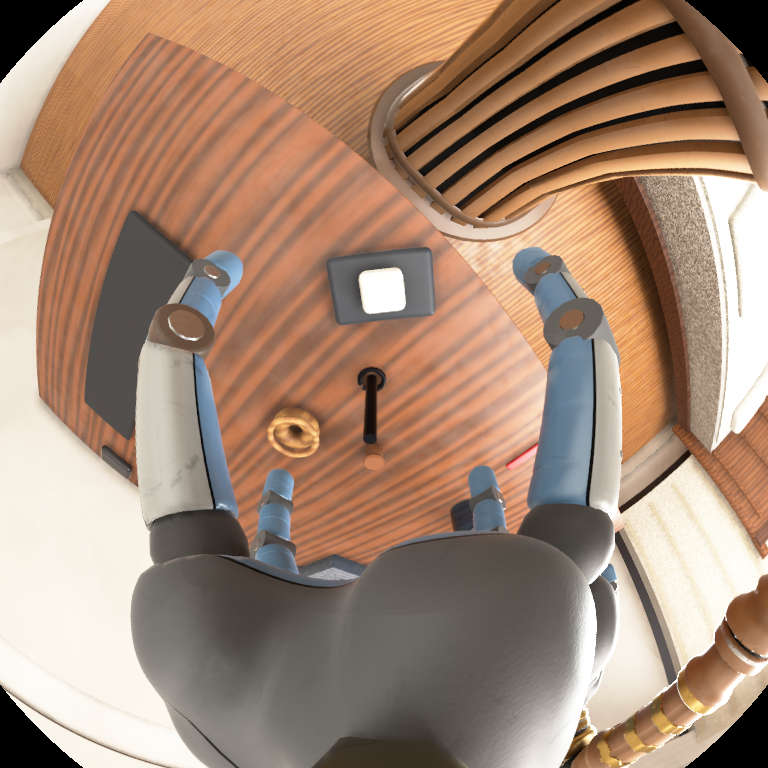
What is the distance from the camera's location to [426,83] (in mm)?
399

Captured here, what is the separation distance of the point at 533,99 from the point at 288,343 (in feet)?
1.91

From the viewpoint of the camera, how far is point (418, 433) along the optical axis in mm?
492

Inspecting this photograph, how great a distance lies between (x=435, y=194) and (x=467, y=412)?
22.13 inches

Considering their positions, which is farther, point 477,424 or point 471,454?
point 471,454

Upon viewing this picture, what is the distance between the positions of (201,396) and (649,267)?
178.0 centimetres

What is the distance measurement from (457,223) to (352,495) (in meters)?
0.74

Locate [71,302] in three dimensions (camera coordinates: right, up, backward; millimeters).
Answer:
(-613, 160, -324)

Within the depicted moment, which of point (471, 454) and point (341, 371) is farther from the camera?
point (471, 454)

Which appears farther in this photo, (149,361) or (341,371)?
(341,371)

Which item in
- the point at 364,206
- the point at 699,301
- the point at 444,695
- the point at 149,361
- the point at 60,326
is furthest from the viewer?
the point at 699,301

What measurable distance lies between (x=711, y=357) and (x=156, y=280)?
184.1 centimetres

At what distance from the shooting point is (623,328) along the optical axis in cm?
116.9

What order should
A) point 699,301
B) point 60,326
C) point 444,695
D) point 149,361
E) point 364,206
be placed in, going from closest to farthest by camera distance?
point 444,695, point 149,361, point 364,206, point 60,326, point 699,301

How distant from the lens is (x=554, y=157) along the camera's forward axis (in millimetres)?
356

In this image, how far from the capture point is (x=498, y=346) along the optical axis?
407 millimetres

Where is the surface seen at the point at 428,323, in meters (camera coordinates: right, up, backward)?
(0.060, 0.082, -0.388)

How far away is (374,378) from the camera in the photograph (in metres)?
0.42

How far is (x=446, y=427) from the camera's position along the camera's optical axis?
0.49 metres

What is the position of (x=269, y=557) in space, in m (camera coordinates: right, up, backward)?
(-0.060, -0.090, -0.127)

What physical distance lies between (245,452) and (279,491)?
38.4cm

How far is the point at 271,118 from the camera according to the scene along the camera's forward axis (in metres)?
0.23

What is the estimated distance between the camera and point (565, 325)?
75 mm
